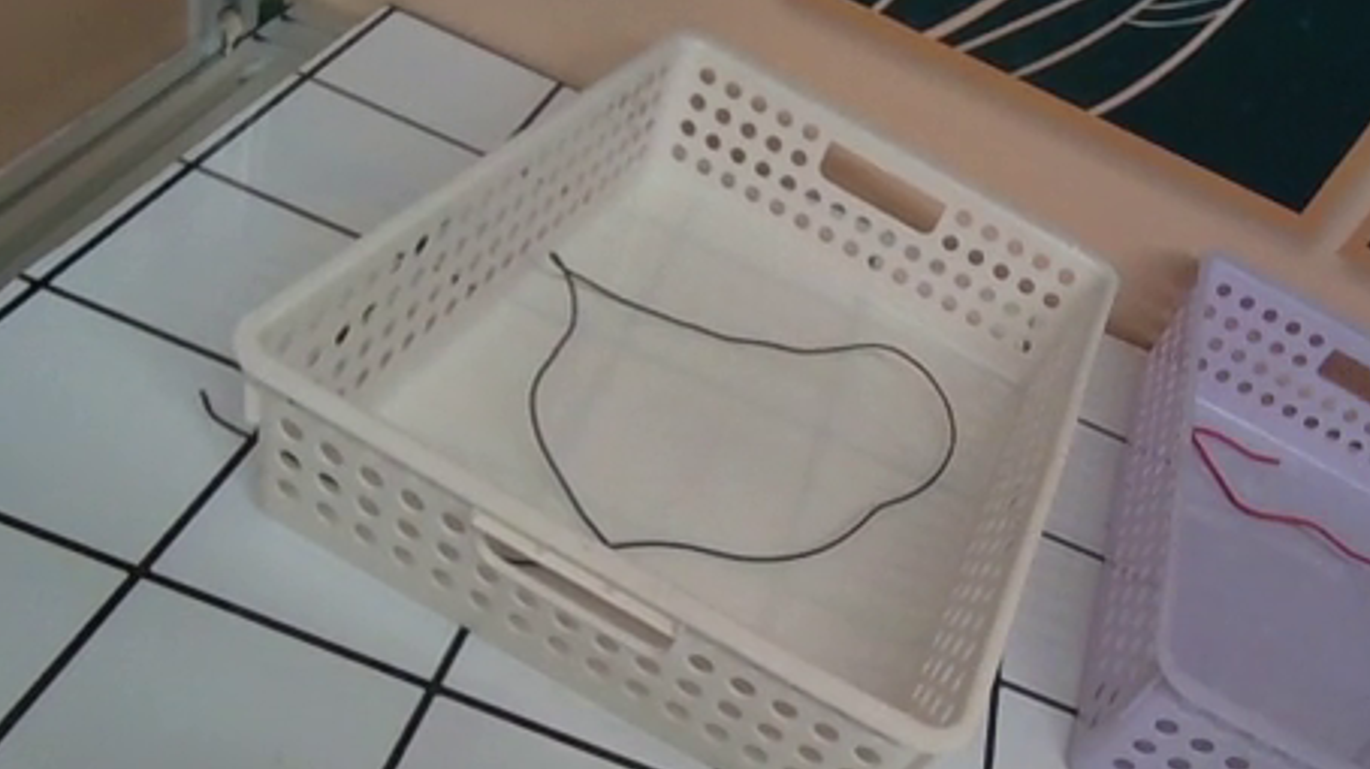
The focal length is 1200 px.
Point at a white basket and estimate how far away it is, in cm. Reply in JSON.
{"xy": [707, 191], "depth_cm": 63.0}
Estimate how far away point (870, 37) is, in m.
0.63
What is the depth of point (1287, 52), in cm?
60.6
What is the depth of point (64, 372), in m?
0.42
